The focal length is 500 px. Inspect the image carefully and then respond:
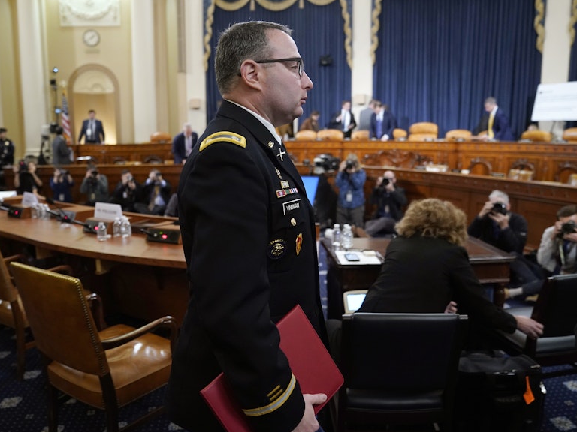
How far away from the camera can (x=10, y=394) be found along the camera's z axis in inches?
99.6

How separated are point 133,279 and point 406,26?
29.3 ft

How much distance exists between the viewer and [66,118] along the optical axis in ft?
34.9

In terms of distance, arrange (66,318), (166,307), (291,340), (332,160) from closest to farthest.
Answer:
1. (291,340)
2. (66,318)
3. (166,307)
4. (332,160)

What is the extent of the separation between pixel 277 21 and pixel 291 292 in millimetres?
10818

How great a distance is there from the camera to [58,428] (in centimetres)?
223

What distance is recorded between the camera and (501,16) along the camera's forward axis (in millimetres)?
9490

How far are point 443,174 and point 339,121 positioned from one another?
13.0 ft

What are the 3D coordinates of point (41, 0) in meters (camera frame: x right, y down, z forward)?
(-5.53, -4.84, 11.16)

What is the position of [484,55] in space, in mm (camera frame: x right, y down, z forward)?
(3840, -3161, 9789)

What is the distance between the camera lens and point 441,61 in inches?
401

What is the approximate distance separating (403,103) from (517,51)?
2.30 metres

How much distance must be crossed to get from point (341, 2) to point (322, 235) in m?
6.17

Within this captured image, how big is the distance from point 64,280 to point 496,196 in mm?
3454

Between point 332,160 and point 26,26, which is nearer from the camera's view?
point 332,160

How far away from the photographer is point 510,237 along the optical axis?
3.86 metres

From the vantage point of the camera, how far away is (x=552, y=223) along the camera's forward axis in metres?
4.79

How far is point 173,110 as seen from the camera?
11.6 metres

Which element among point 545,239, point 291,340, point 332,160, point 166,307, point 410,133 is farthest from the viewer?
point 410,133

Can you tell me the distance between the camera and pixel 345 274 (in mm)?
2809

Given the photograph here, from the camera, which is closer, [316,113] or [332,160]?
[332,160]

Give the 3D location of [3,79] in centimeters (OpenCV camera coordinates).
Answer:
(-637, -305, 1110)

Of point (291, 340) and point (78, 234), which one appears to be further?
point (78, 234)
